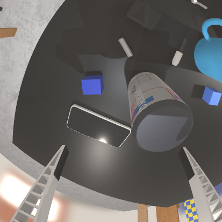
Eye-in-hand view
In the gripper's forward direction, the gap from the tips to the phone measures 133 millimetres.
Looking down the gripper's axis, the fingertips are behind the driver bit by 131 millimetres.
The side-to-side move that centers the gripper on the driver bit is 4 millimetres to the right.
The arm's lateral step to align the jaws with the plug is 94 millimetres to the right.
